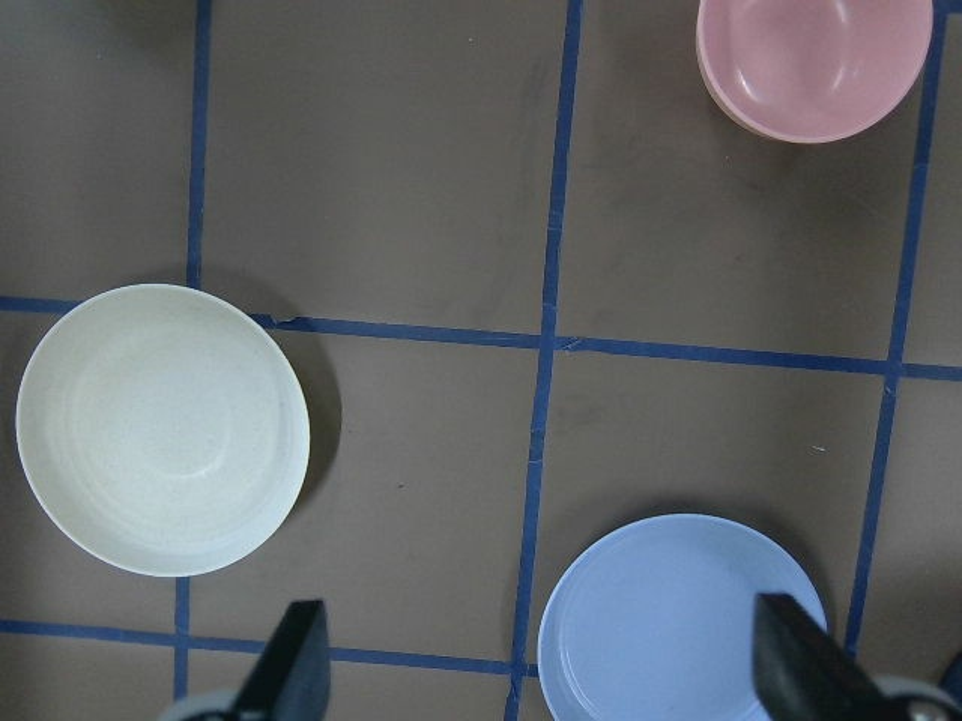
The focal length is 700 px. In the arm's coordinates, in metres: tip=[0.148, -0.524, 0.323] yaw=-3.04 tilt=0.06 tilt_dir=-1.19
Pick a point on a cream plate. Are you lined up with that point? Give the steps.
Cream plate: at (164, 428)
Going straight down, the gripper lands at: (511, 419)
Offset right in the image: about -0.243 m
Offset up in the image: about -0.001 m
Image right, in the arm's axes = (cos(yaw), sin(yaw)) = (cos(-3.04), sin(-3.04)) = (-0.995, -0.101)
Image up, in the arm's axes = (-sin(yaw), cos(yaw)) = (0.101, -0.995)
Move = offset right * image right + offset up * image up = -0.243 * (-0.995, -0.101) + (-0.001) * (0.101, -0.995) = (0.242, 0.026) m
Target = tip + move = (0.148, -0.524) + (0.242, 0.026) = (0.390, -0.498) m
Distance to move = sqrt(0.242^2 + 0.026^2) = 0.243 m
Lined up (within 0.02 m)? 0.243 >= 0.02, so no
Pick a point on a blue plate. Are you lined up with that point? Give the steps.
Blue plate: at (686, 619)
Going straight down, the gripper lands at: (511, 419)
Offset right in the image: about 0.122 m
Offset up in the image: about -0.147 m
Image right, in the arm's axes = (cos(yaw), sin(yaw)) = (cos(-3.04), sin(-3.04)) = (-0.995, -0.101)
Image up, in the arm's axes = (-sin(yaw), cos(yaw)) = (0.101, -0.995)
Move = offset right * image right + offset up * image up = 0.122 * (-0.995, -0.101) + (-0.147) * (0.101, -0.995) = (-0.136, 0.134) m
Target = tip + move = (0.148, -0.524) + (-0.136, 0.134) = (0.012, -0.390) m
Distance to move = sqrt((-0.136)^2 + 0.134^2) = 0.191 m
Lined up (within 0.02 m)? 0.191 >= 0.02, so no
